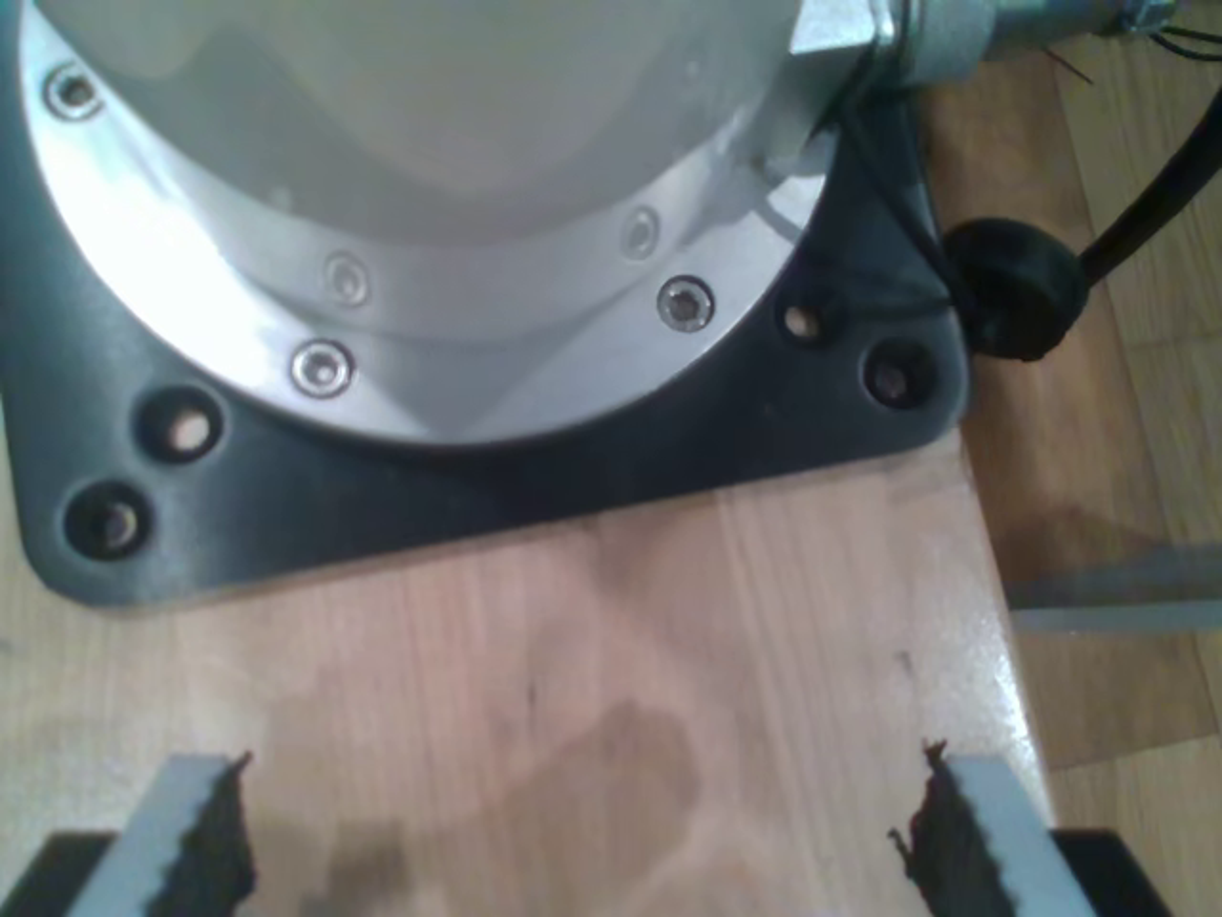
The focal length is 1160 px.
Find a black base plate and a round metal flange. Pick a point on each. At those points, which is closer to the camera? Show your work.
Black base plate: at (281, 497), depth ≈ 17.6 cm
Round metal flange: at (524, 335), depth ≈ 12.7 cm
Compare the depths: 12.7 < 17.6
Answer: round metal flange
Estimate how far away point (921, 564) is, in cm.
19.1
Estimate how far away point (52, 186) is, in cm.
16.7
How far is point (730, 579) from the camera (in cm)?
18.7
